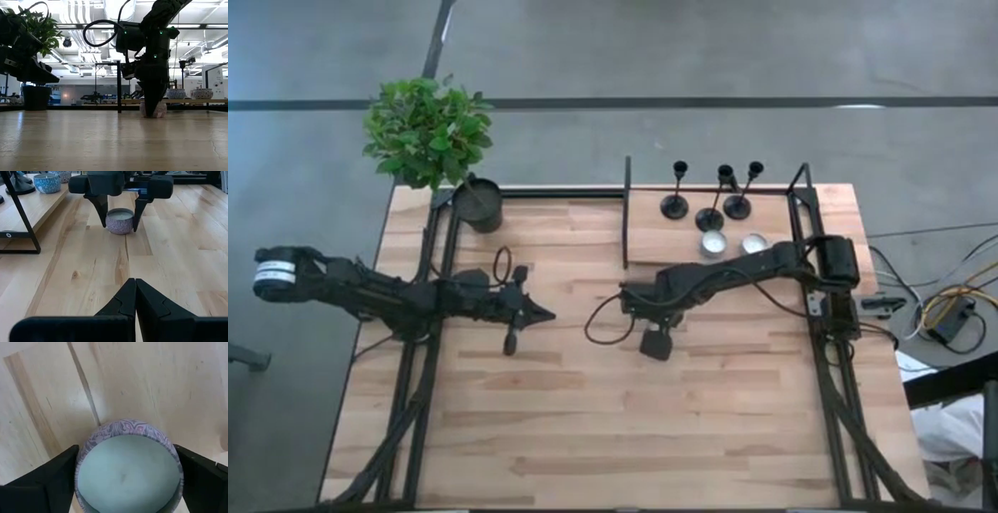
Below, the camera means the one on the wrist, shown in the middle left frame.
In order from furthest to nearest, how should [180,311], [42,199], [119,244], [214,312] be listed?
1. [42,199]
2. [119,244]
3. [214,312]
4. [180,311]

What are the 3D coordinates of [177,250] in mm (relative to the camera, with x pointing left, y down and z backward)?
(-117, -11, -277)

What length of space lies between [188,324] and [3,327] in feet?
0.690

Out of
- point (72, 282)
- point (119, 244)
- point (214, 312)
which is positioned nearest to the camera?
point (214, 312)

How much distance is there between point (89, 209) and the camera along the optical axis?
1.392ft

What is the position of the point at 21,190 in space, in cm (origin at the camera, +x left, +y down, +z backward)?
(22.7, -16.2, -38.8)

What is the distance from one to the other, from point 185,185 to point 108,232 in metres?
0.436

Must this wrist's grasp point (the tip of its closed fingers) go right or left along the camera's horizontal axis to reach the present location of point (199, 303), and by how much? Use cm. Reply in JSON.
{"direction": "right", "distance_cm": 9.4}

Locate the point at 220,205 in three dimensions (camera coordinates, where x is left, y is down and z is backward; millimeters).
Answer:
(-310, -149, -431)

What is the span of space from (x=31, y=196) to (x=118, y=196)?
24.6 cm

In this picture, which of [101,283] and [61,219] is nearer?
[101,283]

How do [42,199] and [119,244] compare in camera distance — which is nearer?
[119,244]

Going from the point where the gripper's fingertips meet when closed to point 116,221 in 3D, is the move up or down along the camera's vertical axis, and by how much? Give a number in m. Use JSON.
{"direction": "up", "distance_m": 0.088}

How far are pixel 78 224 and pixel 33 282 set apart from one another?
179 millimetres

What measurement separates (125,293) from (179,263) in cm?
20.0

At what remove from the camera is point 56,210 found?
42.5 cm

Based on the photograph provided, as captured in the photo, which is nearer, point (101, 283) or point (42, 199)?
point (101, 283)

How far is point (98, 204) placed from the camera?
302mm

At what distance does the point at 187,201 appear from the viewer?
17.75 inches

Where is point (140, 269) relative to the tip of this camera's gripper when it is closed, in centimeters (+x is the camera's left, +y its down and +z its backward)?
(-2.6, 0.0, -13.4)

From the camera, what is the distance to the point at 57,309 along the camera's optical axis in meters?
0.193

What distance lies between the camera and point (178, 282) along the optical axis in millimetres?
219

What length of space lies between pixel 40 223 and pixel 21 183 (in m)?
0.199

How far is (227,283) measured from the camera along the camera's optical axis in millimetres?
214

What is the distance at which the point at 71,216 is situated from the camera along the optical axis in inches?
15.37

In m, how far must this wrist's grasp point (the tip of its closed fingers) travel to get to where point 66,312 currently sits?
0.119

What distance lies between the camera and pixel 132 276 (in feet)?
0.758
